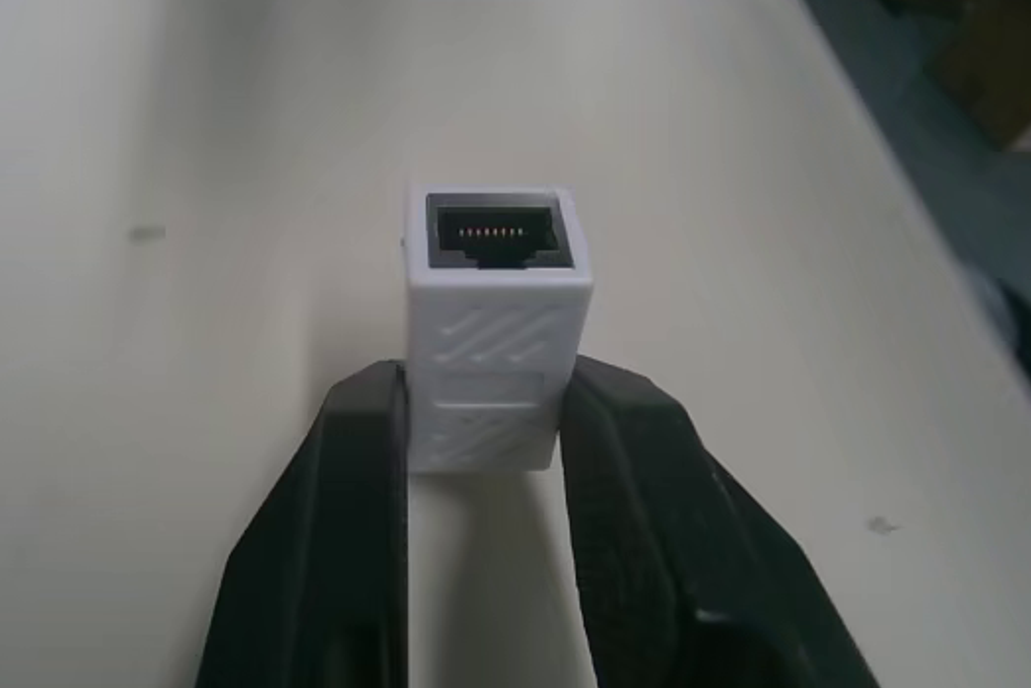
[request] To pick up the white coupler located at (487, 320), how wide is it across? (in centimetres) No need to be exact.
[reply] 2
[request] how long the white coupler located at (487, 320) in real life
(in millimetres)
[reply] 36
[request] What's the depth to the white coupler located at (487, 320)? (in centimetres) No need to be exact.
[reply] 9
